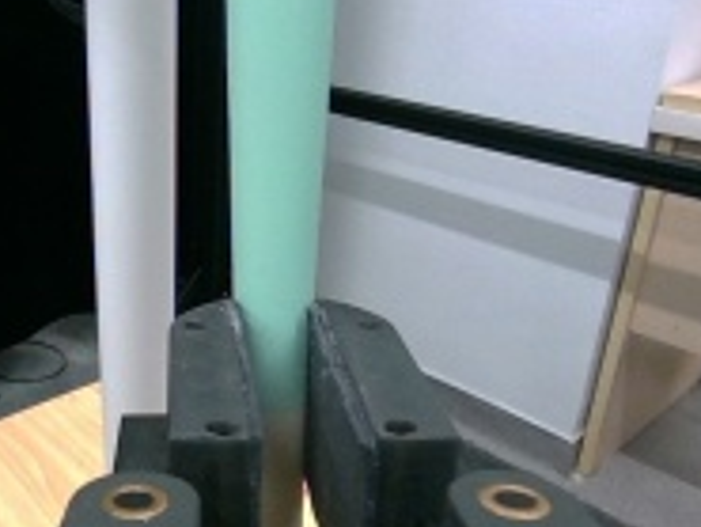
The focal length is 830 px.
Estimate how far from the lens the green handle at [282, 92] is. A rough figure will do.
Around 9 centimetres
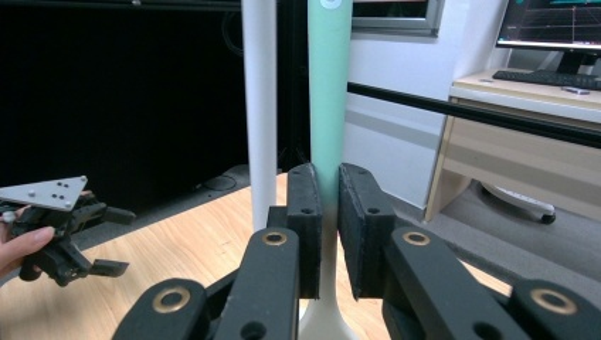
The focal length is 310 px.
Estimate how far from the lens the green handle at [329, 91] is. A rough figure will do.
Around 9 centimetres
